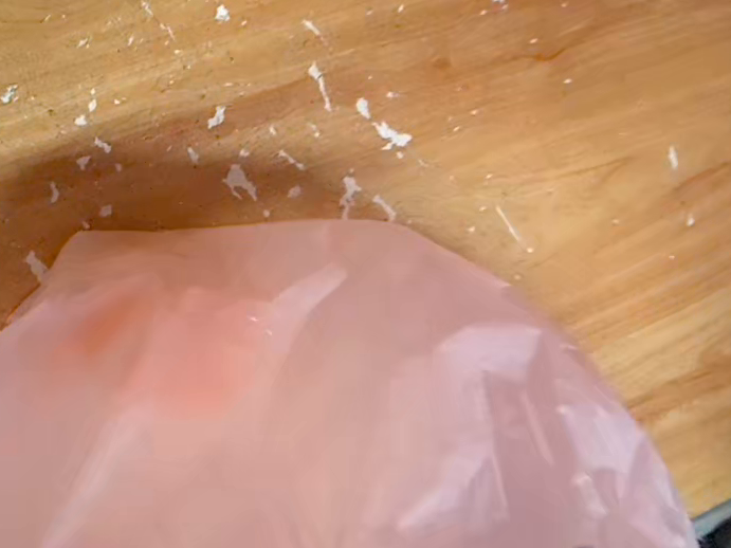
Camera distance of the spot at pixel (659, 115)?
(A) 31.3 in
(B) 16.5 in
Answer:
B
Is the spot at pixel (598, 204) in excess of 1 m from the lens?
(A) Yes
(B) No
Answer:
B
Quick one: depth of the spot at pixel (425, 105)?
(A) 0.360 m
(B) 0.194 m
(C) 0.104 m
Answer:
A
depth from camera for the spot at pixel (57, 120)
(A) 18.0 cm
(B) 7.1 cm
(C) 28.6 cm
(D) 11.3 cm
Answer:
C
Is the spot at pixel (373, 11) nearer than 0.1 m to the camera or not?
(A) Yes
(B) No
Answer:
B
